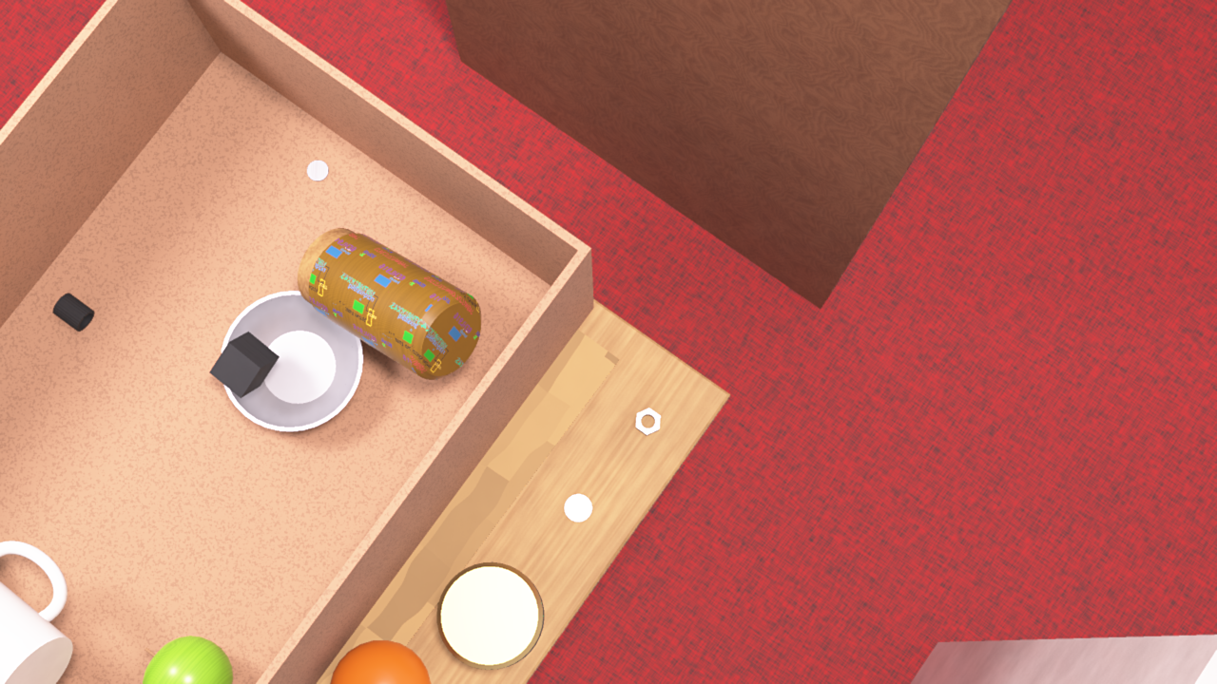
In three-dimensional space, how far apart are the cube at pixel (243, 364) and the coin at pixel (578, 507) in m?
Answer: 0.30 metres.
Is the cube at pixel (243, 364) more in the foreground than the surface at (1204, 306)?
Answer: Yes.
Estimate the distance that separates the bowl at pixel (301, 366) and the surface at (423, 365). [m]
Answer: 0.18 metres.
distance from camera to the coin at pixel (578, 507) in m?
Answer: 1.44 metres.
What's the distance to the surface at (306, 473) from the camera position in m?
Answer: 1.44 metres.
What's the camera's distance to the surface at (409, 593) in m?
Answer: 1.43 metres.
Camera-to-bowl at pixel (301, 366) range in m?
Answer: 1.45 metres.
